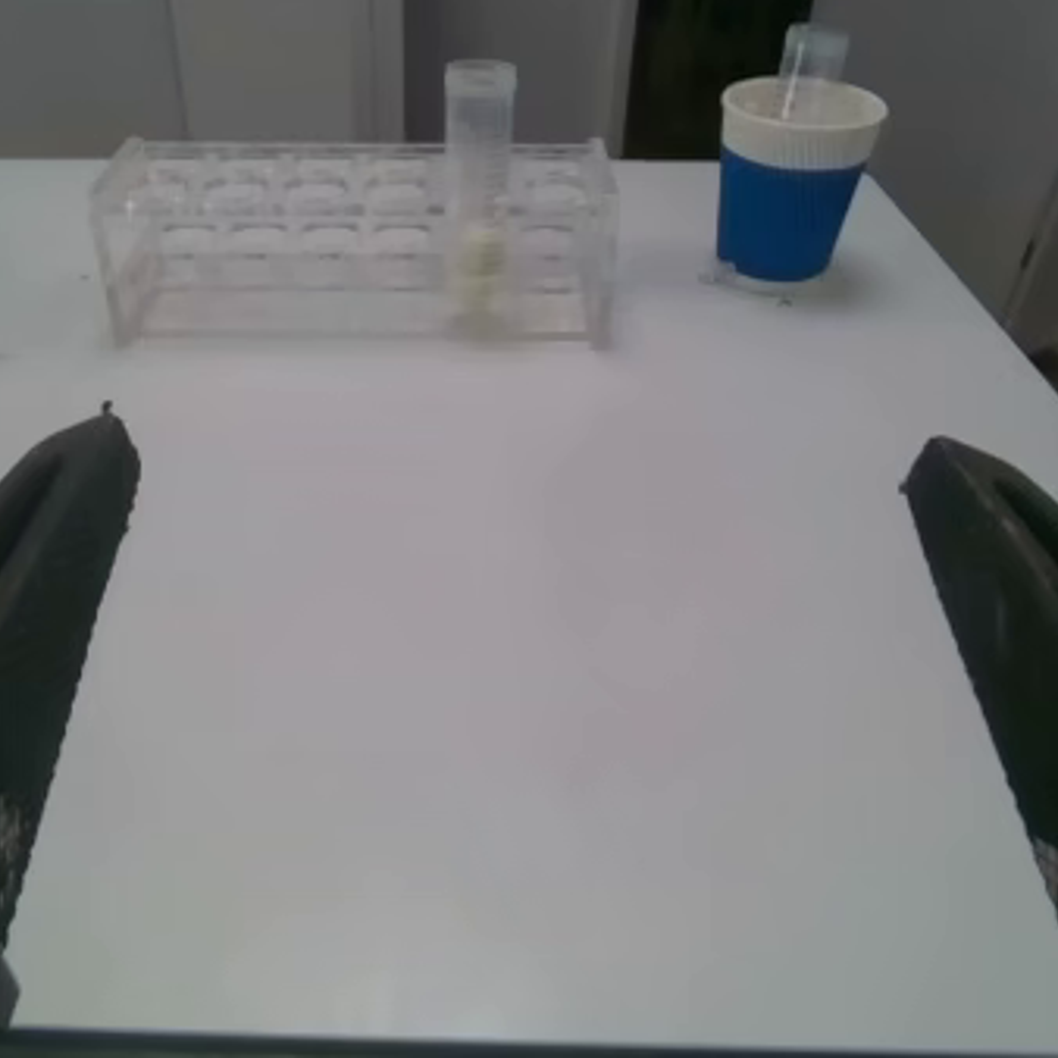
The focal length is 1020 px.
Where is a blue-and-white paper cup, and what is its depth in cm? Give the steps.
Position in the image: (796, 161)
Edge pixels: (720, 179), (854, 186)
Apparent size = sqrt((854 - 720)^2 + (186 - 179)^2) = 134 px
Physical size: about 6.4 cm
Depth = focal length * physical size / apparent size = 1020 * 6.4 / 134 = 48.7 cm
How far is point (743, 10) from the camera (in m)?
2.388
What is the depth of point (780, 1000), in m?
0.245
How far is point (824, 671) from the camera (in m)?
0.325
